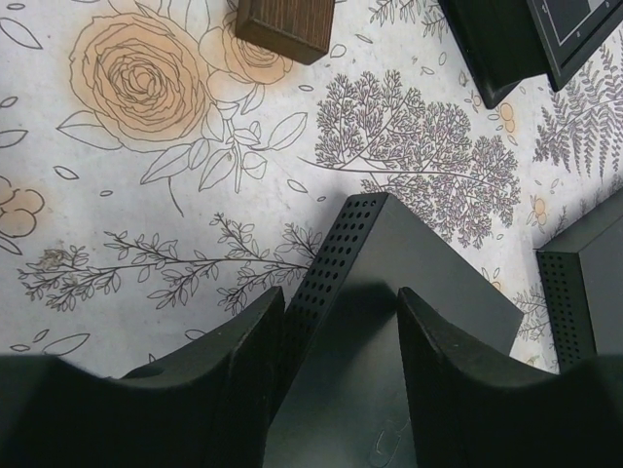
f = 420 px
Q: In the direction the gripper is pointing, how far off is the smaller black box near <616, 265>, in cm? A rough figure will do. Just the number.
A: 6
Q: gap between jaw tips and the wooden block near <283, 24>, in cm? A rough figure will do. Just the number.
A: 9
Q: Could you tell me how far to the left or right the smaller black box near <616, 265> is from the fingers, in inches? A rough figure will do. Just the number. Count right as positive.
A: 6
